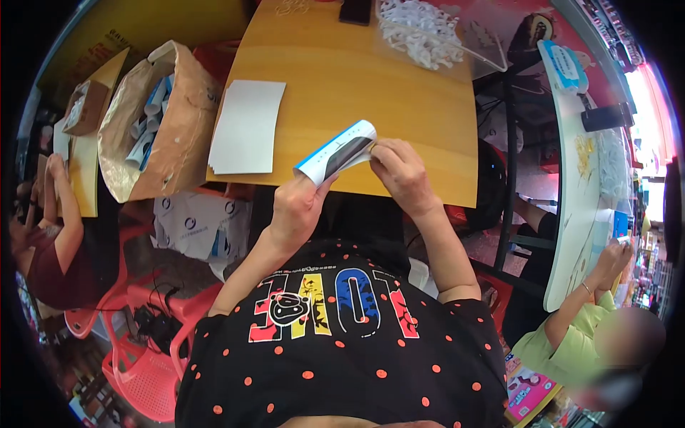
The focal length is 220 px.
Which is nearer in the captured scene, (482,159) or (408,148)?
(408,148)

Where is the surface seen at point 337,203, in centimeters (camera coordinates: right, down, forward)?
(-2.4, -2.3, 58.5)

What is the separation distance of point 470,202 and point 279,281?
427 millimetres

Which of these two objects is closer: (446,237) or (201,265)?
(446,237)

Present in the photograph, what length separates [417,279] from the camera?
64.6 centimetres

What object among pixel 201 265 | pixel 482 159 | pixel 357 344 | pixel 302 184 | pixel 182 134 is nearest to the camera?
pixel 357 344

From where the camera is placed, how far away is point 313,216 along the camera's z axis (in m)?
0.278

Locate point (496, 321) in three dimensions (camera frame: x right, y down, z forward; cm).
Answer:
(65.5, 47.4, 70.0)

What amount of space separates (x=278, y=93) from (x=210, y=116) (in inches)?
7.11

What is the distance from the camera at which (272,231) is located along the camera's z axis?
29.0cm

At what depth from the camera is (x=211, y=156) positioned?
0.360m

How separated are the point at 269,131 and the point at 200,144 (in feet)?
0.619

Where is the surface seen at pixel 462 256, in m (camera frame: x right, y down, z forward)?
(0.206, 0.078, 0.344)

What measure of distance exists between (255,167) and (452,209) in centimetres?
51.7

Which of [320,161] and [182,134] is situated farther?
[182,134]

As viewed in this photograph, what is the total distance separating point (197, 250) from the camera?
666mm

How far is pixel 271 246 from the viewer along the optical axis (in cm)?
29.4

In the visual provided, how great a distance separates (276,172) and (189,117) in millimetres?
226

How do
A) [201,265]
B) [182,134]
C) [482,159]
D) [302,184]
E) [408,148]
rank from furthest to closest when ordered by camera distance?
[201,265], [482,159], [182,134], [408,148], [302,184]

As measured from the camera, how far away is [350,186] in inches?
16.74

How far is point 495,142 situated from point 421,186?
998 mm

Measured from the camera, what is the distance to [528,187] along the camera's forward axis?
112.9cm

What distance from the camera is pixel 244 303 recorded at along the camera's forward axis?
24.3 centimetres
